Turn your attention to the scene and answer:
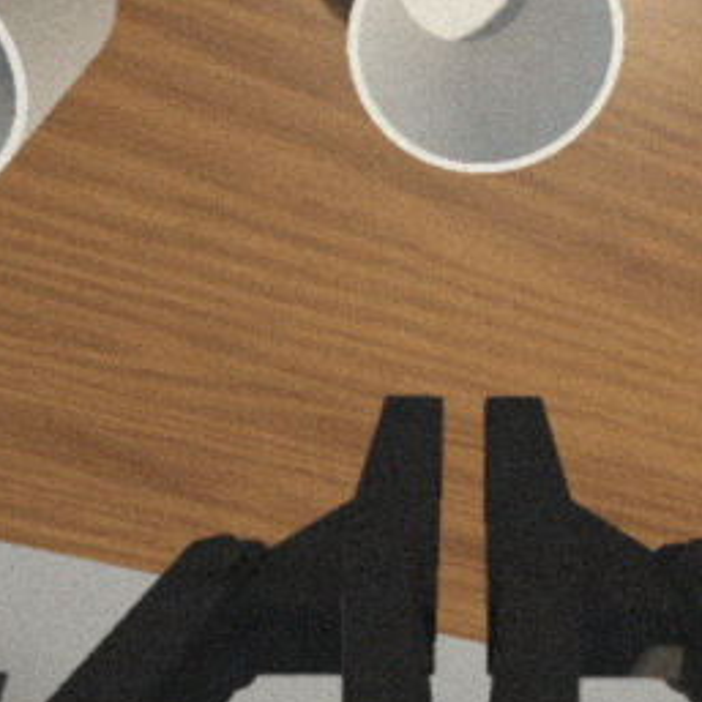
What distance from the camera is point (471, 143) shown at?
0.323m

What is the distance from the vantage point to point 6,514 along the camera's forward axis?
562mm

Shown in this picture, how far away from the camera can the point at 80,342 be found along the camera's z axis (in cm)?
48.8

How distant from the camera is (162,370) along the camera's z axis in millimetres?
498

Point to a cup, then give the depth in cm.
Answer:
(484, 34), 37.8 cm

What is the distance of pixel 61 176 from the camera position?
1.417 ft
